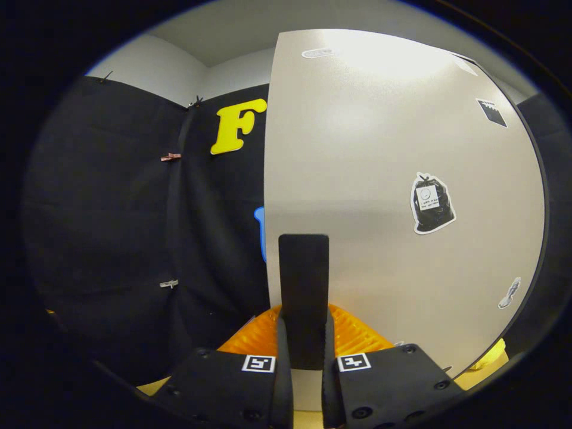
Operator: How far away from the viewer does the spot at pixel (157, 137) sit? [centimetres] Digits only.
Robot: 49.8
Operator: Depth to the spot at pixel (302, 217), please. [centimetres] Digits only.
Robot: 14.8
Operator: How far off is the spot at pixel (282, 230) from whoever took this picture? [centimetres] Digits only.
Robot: 14.9
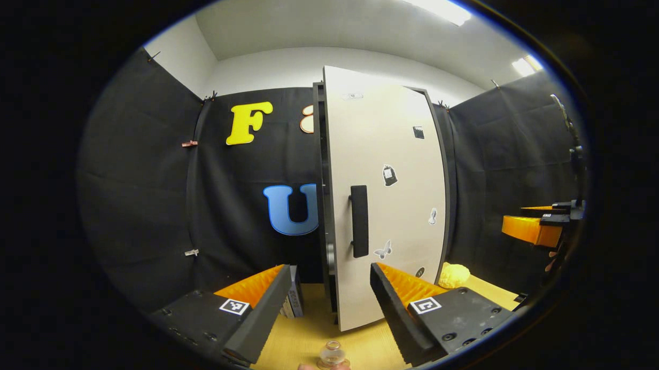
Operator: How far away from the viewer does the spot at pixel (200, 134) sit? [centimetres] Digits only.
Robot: 81.6
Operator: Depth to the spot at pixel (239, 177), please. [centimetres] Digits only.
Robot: 85.7
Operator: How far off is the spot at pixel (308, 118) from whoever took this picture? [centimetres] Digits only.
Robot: 95.2
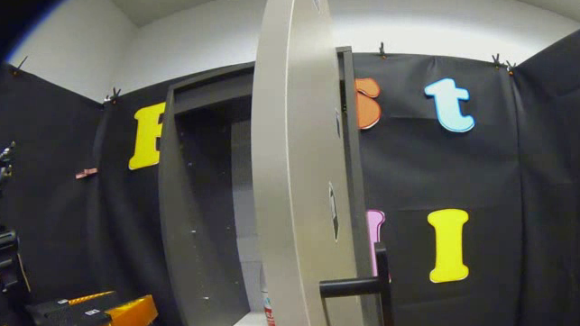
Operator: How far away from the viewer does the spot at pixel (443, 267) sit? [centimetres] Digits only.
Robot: 86.4
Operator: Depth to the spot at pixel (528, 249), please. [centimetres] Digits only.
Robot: 75.6
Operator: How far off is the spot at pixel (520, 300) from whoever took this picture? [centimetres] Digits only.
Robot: 72.7
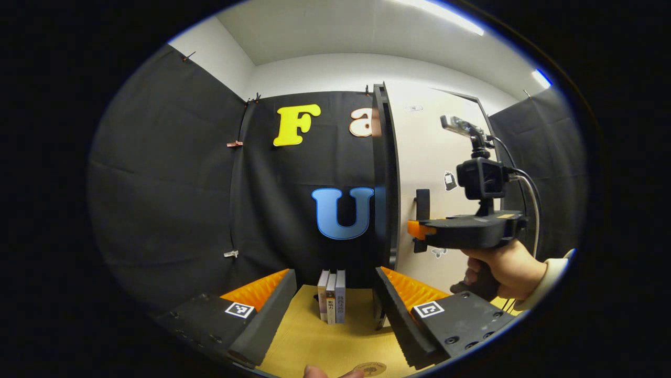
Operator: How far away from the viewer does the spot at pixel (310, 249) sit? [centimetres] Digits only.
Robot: 86.1
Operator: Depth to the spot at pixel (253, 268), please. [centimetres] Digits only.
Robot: 85.9
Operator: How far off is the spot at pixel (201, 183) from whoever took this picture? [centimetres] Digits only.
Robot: 62.9
